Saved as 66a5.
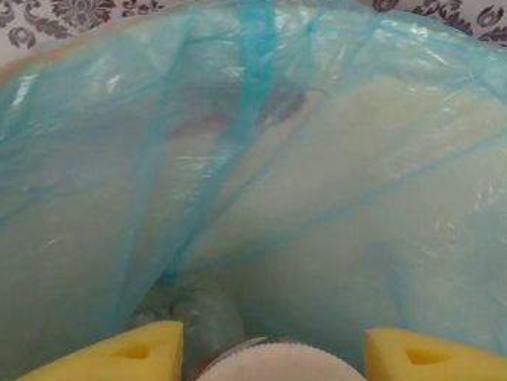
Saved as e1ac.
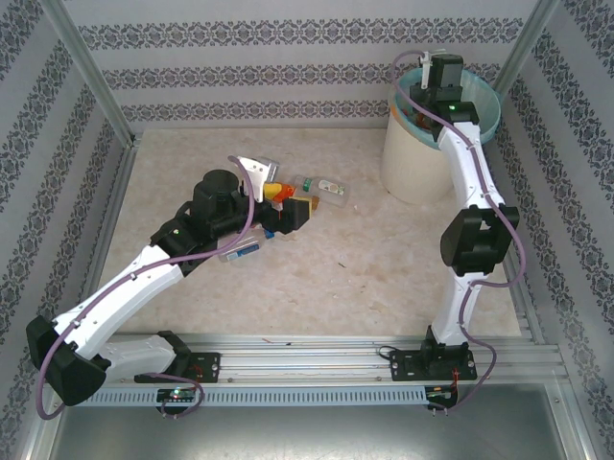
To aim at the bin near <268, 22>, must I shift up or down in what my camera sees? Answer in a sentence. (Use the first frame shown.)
To point right at the bin near <268, 22>, the image-frame shift for the gripper is up.
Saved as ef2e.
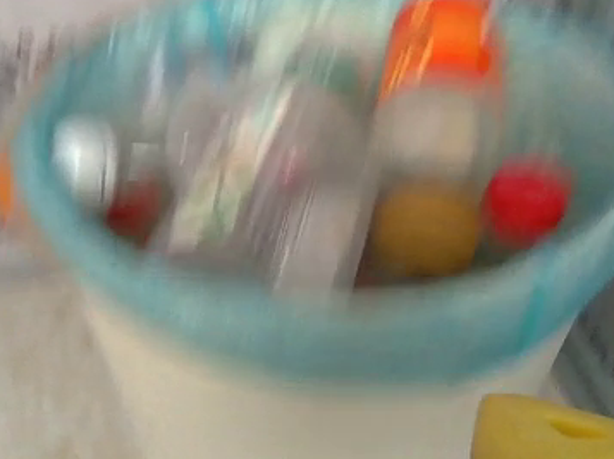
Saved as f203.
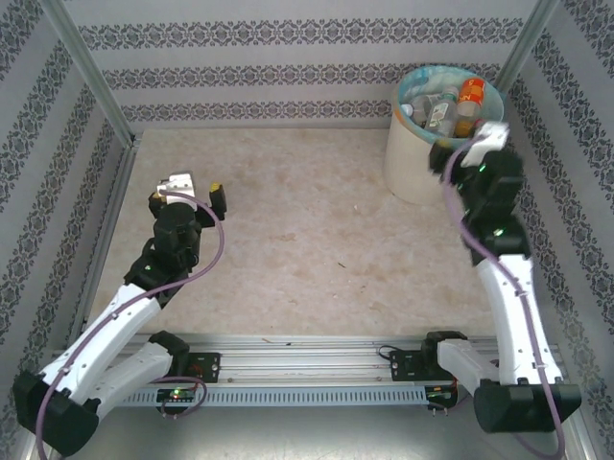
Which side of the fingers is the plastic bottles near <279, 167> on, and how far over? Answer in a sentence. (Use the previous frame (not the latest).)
To line the gripper up with the plastic bottles near <279, 167>, it needs to move 0.8 inches to the right.
